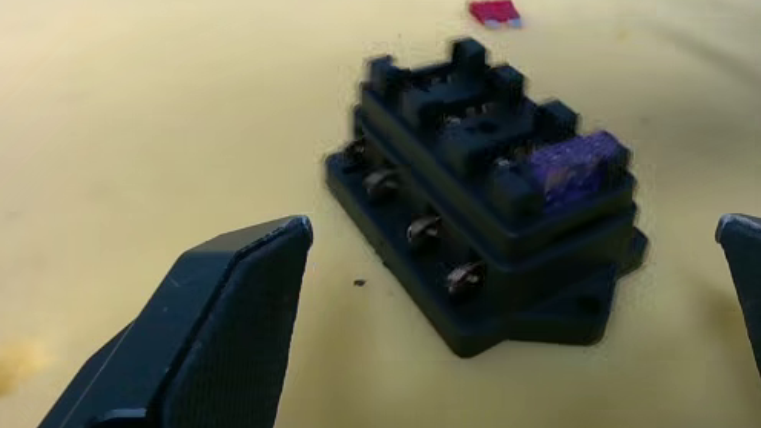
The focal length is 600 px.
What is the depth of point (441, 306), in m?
0.121
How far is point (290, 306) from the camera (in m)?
0.091
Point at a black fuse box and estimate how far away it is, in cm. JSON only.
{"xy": [499, 212], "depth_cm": 11.5}
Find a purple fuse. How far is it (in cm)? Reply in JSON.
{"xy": [574, 169], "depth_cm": 11.8}
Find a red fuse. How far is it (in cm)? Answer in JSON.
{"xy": [496, 13], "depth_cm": 24.9}
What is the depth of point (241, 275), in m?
0.074
